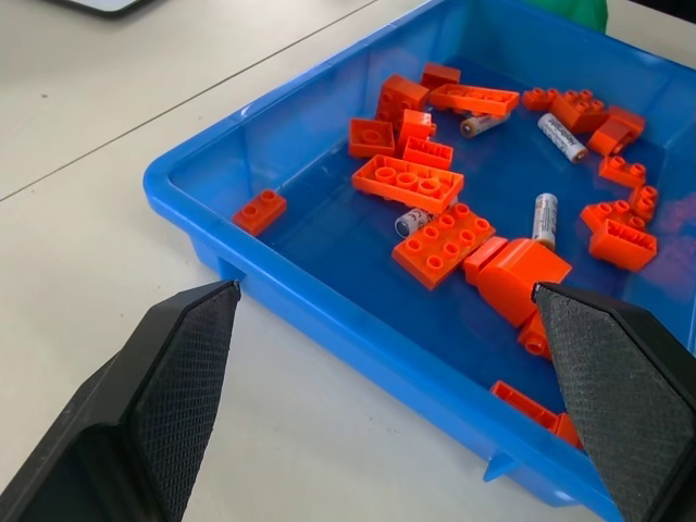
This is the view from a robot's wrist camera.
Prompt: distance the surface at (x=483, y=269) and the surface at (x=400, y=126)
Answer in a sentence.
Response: A straight line from the surface at (x=483, y=269) to the surface at (x=400, y=126) would be 0.116 m long.

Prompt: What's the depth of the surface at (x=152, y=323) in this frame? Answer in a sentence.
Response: The camera is separated from the surface at (x=152, y=323) by 0.073 m.

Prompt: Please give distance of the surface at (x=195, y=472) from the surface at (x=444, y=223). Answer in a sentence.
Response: A straight line from the surface at (x=195, y=472) to the surface at (x=444, y=223) would be 0.204 m long.

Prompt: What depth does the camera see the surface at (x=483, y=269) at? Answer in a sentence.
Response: By my estimate, the surface at (x=483, y=269) is 0.220 m from the camera.

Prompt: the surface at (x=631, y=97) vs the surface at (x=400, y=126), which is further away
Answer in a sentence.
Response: As for the surface at (x=631, y=97) and the surface at (x=400, y=126), the farther away is the surface at (x=631, y=97).

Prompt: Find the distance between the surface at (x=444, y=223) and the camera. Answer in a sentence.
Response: From where the picture was taken, the surface at (x=444, y=223) is about 0.251 m away.

